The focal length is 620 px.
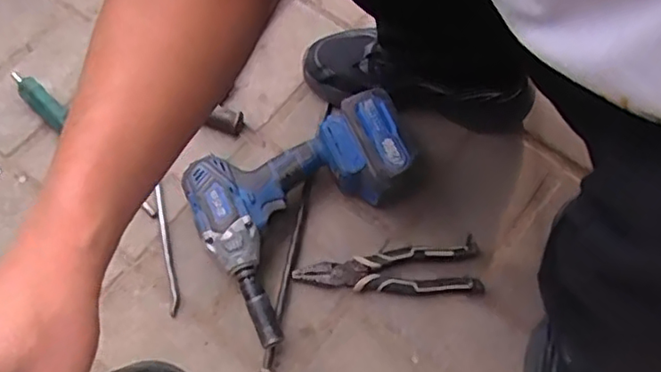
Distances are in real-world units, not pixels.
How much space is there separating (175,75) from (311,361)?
0.374m

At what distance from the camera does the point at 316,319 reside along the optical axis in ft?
2.091

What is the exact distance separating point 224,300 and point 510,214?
0.331 meters

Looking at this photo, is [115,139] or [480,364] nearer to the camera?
[115,139]

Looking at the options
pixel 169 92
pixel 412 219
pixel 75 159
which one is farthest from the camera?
pixel 412 219

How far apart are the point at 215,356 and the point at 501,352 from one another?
290mm

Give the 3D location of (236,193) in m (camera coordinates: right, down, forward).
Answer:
(-0.097, 0.008, 0.634)

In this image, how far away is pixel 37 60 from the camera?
0.747 m

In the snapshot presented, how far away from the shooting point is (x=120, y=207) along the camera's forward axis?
1.019 ft

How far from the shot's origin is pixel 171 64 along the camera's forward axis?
340 mm

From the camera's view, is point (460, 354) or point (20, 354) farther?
point (460, 354)

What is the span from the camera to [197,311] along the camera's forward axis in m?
0.637

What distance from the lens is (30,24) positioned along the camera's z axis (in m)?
0.761

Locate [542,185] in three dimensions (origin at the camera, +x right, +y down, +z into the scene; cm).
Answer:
(24.6, -0.1, 71.4)

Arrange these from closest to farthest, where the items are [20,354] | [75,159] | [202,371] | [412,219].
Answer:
[20,354], [75,159], [202,371], [412,219]

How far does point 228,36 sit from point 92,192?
0.130 m

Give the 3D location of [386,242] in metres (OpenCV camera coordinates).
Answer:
(0.060, 0.061, 0.669)

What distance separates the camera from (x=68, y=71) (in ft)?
2.449

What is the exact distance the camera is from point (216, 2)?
13.96 inches

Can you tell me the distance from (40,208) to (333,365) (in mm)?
394

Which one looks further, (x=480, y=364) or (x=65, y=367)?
(x=480, y=364)

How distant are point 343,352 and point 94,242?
38.4 cm

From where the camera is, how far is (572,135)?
2.405 feet
